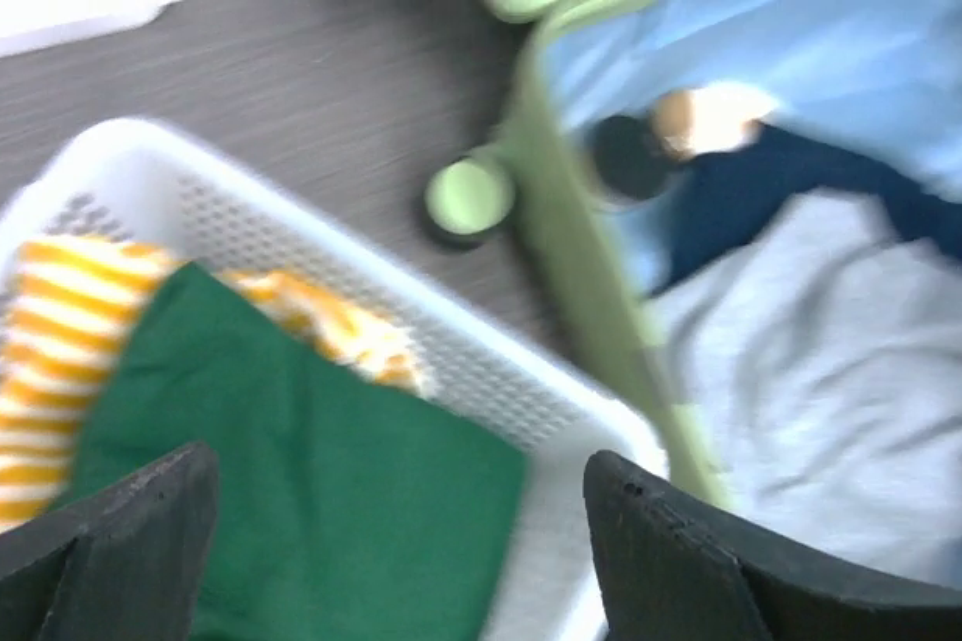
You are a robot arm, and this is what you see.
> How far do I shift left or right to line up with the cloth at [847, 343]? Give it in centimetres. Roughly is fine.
27 cm right
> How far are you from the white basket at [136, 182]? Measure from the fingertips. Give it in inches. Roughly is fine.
11 in
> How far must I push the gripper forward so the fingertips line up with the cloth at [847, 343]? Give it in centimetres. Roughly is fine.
20 cm
